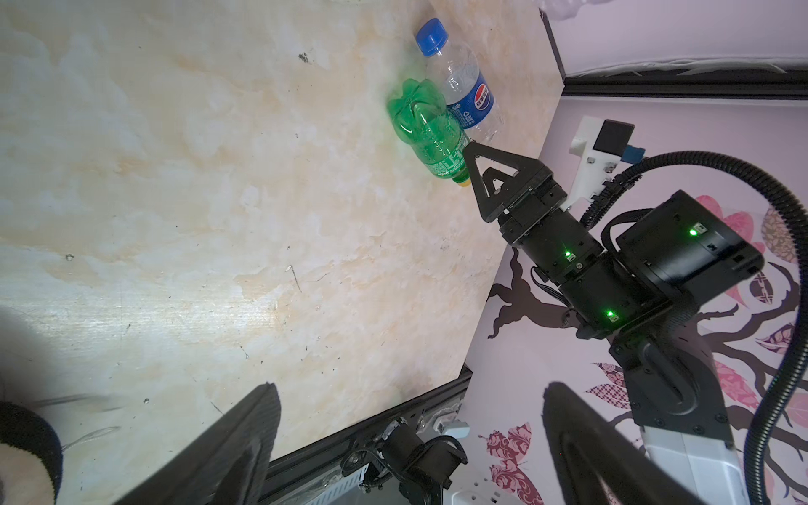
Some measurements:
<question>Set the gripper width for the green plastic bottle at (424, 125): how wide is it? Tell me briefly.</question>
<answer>Roughly 5.8 centimeters.</answer>
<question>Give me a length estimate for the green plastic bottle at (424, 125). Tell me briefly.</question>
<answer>Estimated 15.1 centimeters.</answer>
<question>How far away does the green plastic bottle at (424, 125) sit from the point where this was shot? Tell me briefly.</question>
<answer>Roughly 29.2 centimeters from the viewpoint.</answer>
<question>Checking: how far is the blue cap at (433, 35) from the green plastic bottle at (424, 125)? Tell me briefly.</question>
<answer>Close to 8.8 centimeters.</answer>
